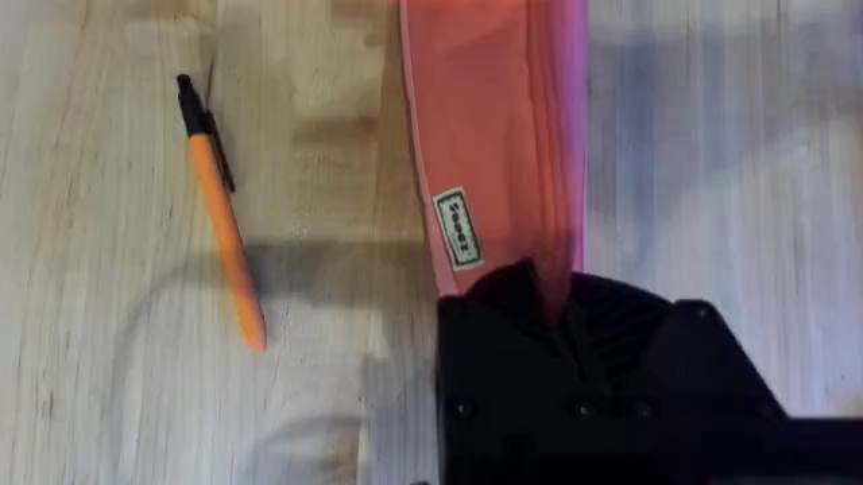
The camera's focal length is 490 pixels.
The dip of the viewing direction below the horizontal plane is 79 degrees.
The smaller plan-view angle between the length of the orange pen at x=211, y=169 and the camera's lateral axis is 72 degrees.
